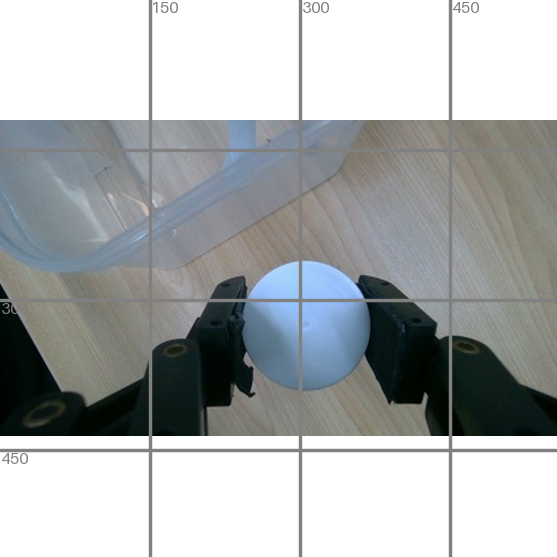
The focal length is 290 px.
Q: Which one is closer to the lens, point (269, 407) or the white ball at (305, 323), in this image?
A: The white ball at (305, 323).
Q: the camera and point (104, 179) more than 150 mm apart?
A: Yes.
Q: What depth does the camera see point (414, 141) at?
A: 209 mm.
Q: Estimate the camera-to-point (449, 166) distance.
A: 208 mm.
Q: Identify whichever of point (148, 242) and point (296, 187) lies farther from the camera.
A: Point (296, 187).
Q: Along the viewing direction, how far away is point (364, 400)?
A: 205 mm.
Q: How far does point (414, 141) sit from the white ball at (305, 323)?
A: 191 mm.
